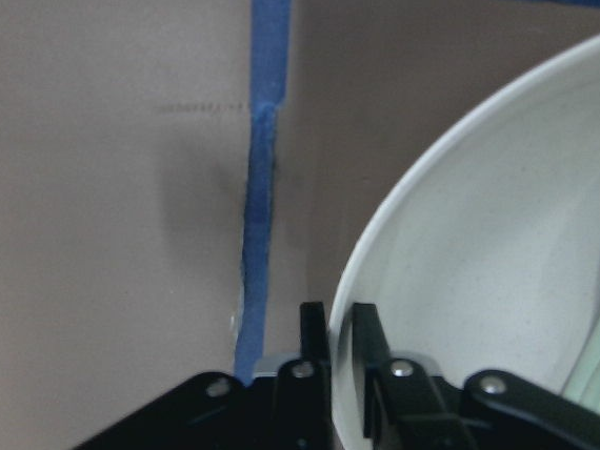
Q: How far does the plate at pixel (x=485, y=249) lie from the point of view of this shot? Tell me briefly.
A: 16.5 centimetres, roughly.
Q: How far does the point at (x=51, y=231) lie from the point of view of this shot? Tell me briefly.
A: 15.4 centimetres, roughly.
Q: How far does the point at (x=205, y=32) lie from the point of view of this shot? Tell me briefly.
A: 13.0 centimetres, roughly.
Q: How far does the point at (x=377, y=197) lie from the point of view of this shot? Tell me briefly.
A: 15.4 centimetres, roughly.
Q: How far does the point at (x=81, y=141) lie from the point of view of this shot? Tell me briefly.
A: 14.1 centimetres, roughly.
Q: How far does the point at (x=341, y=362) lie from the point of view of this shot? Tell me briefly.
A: 15.3 centimetres, roughly.
